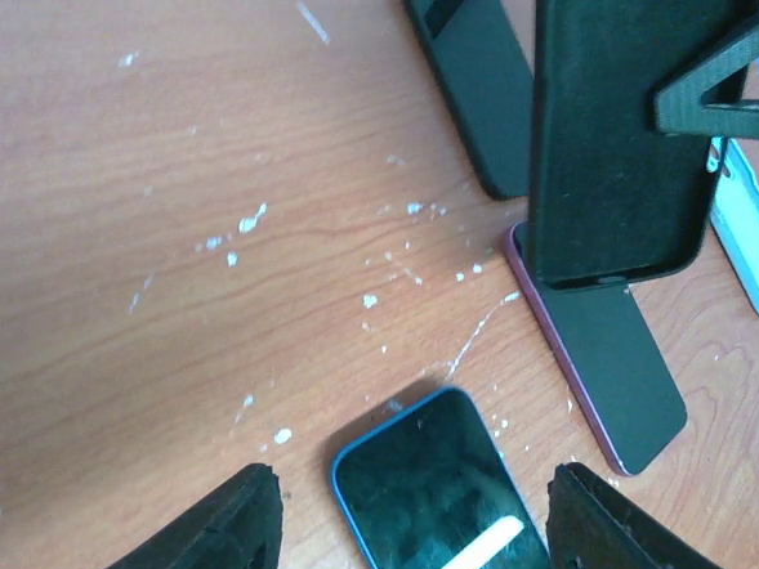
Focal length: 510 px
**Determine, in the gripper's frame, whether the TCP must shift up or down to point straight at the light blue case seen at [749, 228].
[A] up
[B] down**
B

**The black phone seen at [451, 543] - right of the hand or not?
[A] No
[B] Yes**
B

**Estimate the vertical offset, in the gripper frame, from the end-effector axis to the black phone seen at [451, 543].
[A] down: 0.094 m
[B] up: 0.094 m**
A

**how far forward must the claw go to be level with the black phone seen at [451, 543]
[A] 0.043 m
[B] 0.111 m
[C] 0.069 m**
C

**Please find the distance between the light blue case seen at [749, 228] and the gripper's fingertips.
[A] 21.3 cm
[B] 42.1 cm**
B

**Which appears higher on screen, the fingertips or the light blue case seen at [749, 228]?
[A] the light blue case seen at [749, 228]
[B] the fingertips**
A

